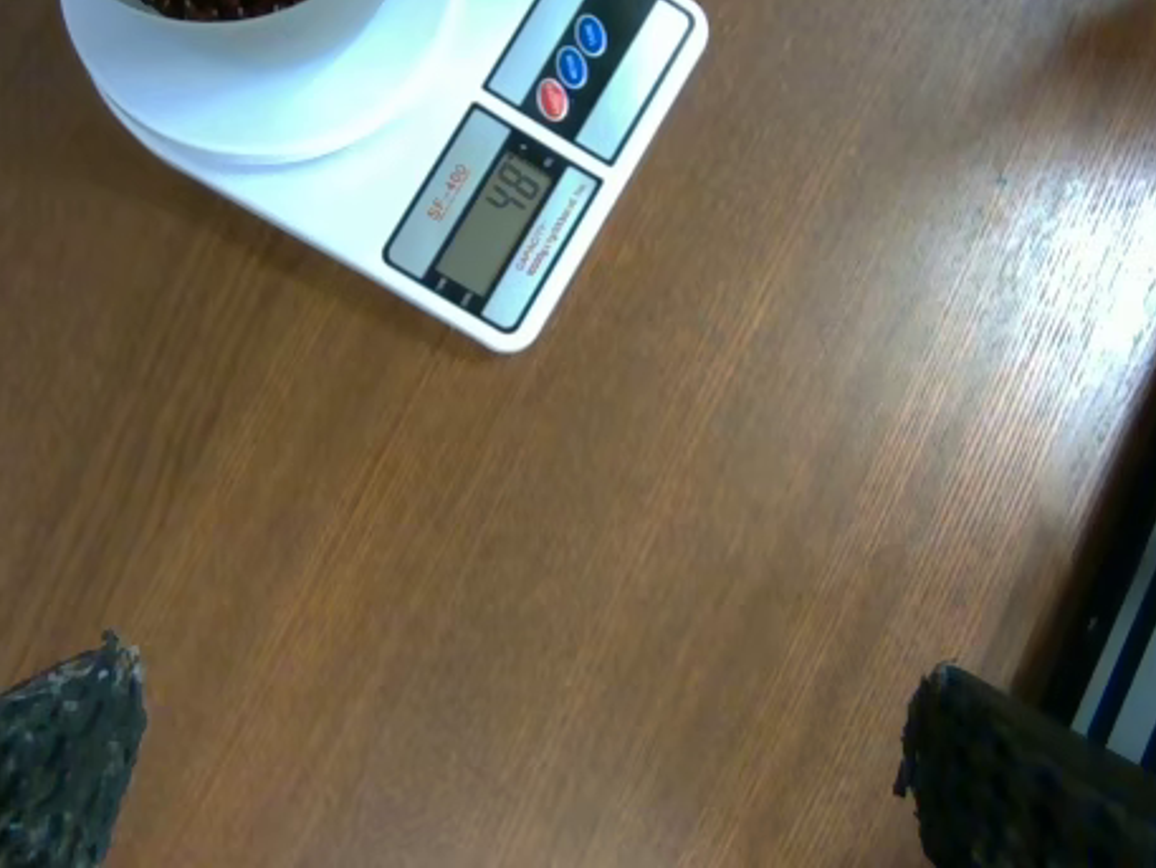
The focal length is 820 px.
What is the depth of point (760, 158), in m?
0.320
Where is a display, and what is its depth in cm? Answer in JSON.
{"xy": [504, 208], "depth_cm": 29.9}
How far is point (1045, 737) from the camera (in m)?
0.075
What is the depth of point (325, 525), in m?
0.306
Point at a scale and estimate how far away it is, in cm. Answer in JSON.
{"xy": [426, 125], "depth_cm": 29.7}
